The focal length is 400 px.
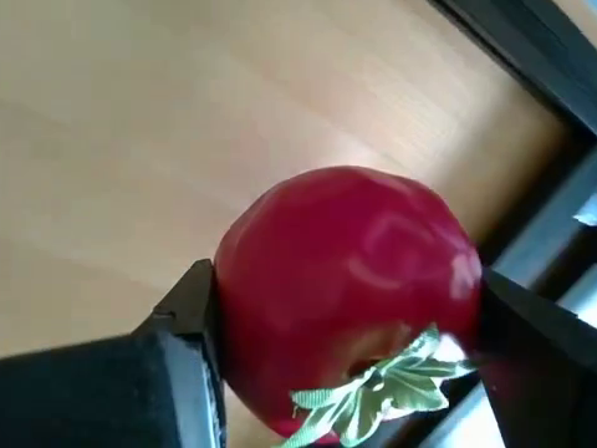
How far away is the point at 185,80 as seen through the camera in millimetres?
143

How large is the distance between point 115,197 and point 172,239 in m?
0.027

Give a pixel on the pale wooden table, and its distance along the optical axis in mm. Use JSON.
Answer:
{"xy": [93, 148], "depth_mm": 148}

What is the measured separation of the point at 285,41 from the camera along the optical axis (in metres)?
0.142

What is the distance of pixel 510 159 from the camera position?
182mm

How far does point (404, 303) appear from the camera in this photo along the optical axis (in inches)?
2.95

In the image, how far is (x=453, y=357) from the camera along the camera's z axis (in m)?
0.082

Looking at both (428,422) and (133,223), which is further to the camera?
(428,422)

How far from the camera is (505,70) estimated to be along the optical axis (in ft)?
0.527

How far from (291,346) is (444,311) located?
0.031 m

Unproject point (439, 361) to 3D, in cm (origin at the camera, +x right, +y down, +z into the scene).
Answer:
(2.9, 2.8, 8.2)

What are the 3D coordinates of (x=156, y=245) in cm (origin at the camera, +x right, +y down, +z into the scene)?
(-5.8, 0.9, 17.0)

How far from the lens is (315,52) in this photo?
14.6 centimetres

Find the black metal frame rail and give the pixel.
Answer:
(529, 86)

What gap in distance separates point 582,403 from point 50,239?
174 millimetres

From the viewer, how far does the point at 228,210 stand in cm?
16.9

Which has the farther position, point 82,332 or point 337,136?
point 82,332

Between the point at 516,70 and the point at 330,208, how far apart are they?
128 millimetres

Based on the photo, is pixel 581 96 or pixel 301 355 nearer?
pixel 301 355
